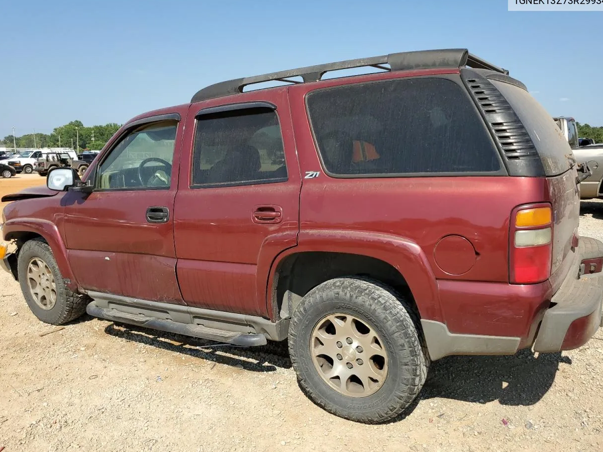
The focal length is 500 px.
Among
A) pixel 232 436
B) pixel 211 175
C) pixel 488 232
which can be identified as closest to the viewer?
pixel 488 232

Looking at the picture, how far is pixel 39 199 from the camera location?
4.55m

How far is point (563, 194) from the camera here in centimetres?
271

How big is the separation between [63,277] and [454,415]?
3.41m

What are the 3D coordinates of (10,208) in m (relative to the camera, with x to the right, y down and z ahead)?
(-2.81, -0.17, 4.81)

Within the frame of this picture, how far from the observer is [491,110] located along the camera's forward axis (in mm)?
2497

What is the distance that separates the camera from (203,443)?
2830mm

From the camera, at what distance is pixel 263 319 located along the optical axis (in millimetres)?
3249

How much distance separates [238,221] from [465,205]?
142 centimetres

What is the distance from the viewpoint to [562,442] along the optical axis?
2698 millimetres

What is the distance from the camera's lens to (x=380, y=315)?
8.92 ft

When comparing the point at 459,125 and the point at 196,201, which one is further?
the point at 196,201

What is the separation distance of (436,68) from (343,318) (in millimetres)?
1502

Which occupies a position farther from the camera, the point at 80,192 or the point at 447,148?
the point at 80,192

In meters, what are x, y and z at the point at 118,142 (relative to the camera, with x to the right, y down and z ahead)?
(-1.51, -0.69, 4.12)

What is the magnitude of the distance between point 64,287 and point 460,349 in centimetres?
351

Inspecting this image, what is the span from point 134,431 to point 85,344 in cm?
161

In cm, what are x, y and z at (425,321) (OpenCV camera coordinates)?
(66, 51, 263)

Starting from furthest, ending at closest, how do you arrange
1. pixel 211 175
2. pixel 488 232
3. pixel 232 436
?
pixel 211 175, pixel 232 436, pixel 488 232

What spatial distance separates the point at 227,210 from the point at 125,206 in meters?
1.00

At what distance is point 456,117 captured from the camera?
8.46ft

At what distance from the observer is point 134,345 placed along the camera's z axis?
14.0 feet

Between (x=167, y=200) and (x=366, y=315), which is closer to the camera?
(x=366, y=315)
